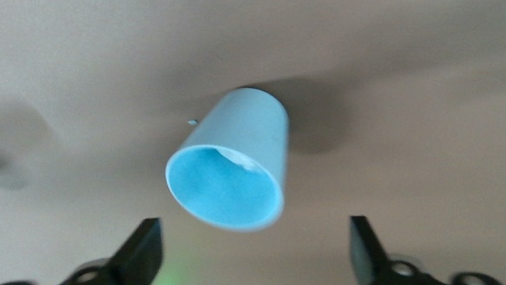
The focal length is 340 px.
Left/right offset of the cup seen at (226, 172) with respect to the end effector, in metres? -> 0.029 metres to the left
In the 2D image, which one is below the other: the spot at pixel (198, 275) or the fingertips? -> the spot at pixel (198, 275)
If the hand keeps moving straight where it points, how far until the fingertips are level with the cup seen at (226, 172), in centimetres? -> 9.5 centimetres
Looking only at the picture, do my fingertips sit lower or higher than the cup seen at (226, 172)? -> lower
